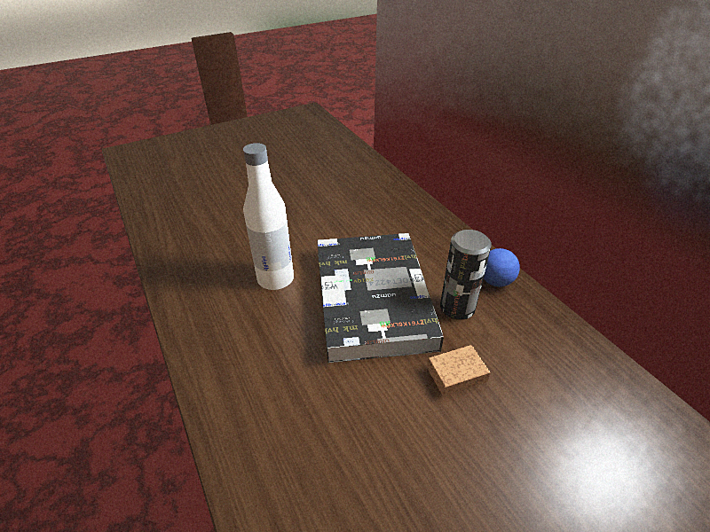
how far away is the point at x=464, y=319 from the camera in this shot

68.9 centimeters or so.

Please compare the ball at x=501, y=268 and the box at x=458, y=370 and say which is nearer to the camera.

Pretty sure it's the box.

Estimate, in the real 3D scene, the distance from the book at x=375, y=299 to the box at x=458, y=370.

About 15.7 centimeters apart.

